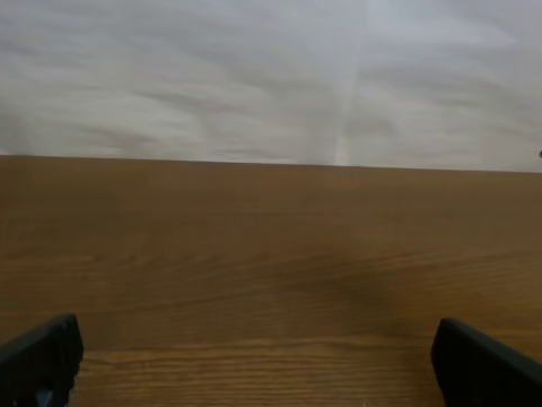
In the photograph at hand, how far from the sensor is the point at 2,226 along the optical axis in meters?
0.406

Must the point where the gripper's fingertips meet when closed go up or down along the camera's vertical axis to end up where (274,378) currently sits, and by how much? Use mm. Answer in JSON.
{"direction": "down", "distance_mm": 100}

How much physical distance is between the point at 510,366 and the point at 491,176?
76.5 centimetres

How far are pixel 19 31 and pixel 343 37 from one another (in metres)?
0.467

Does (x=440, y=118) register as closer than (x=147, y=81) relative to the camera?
No

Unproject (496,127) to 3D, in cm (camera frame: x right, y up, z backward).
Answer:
(42.3, 14.3, -70.5)

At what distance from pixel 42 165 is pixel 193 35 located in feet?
1.005

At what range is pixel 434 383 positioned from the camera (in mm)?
299

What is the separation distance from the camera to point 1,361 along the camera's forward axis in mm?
69

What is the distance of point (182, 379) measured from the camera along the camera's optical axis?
273 millimetres

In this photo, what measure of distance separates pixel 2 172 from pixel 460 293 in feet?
2.054

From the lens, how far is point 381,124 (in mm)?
662

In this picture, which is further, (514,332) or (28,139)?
(28,139)

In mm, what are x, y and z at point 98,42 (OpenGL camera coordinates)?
(-247, 231, -510)

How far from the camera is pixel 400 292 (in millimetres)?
394

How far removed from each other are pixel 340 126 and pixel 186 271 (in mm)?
400

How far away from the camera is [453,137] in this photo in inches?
27.60

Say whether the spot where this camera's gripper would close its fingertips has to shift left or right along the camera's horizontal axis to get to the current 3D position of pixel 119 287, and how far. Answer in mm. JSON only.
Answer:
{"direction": "left", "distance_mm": 143}

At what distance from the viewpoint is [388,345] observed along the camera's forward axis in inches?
12.94

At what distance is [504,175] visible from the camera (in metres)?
0.742

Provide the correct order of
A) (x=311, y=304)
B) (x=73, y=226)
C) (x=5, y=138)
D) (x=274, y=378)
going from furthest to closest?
(x=5, y=138) → (x=73, y=226) → (x=311, y=304) → (x=274, y=378)

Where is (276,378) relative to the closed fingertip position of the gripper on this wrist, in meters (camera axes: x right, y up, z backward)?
(0.008, -0.100, -0.189)

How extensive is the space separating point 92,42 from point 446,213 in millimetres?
581

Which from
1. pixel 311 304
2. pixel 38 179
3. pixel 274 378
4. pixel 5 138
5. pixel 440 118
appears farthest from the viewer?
pixel 440 118

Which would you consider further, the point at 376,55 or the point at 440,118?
the point at 440,118

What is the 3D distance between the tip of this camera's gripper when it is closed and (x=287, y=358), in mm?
226

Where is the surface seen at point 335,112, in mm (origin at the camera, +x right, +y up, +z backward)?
(111, 156, -634)
